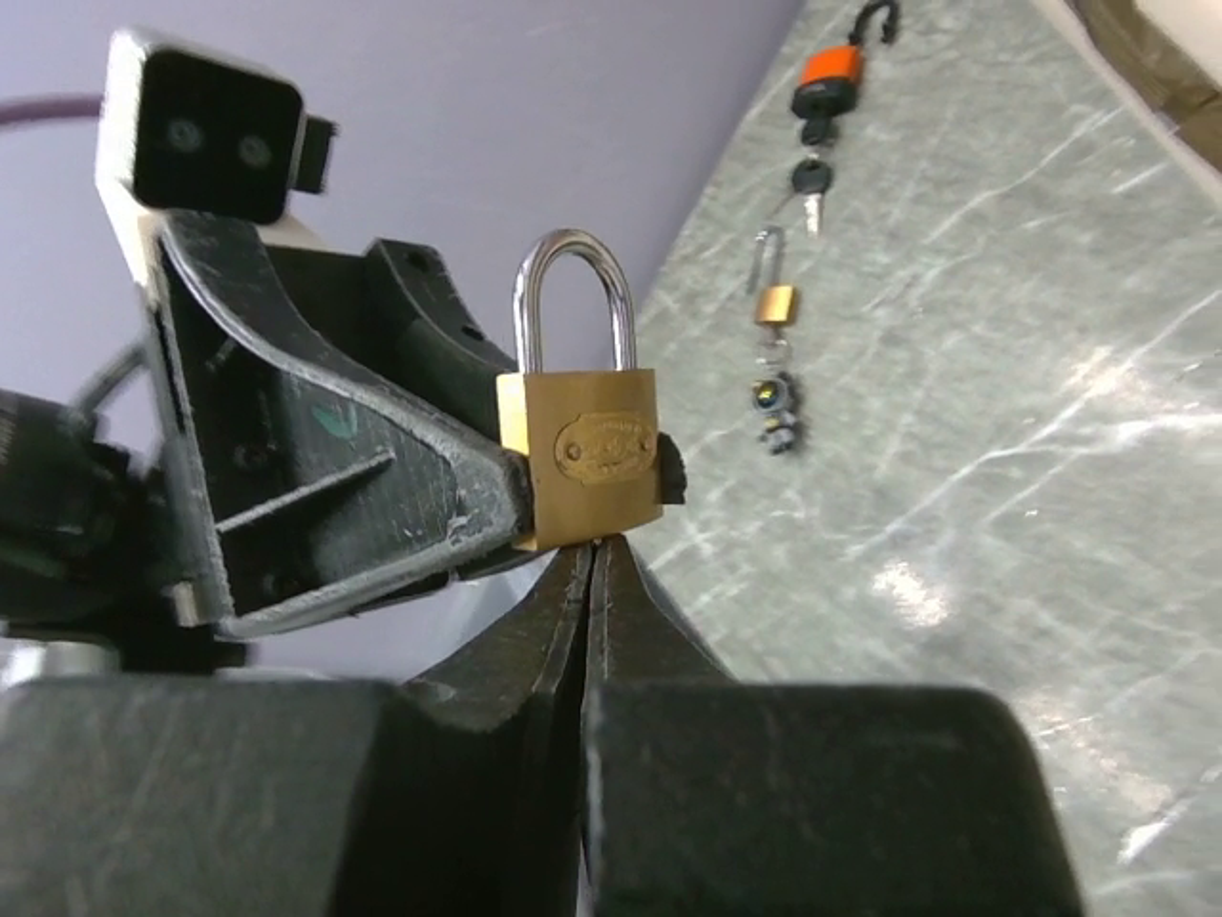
The distance between the lens and the brass padlock at <583, 428> is 13.6 cm.
From one end to the other, the brass padlock at <583, 428> is roughly 5.7 cm.
distance from the brass padlock at <583, 428> to the thin key at <812, 176> is roughly 47.1 cm
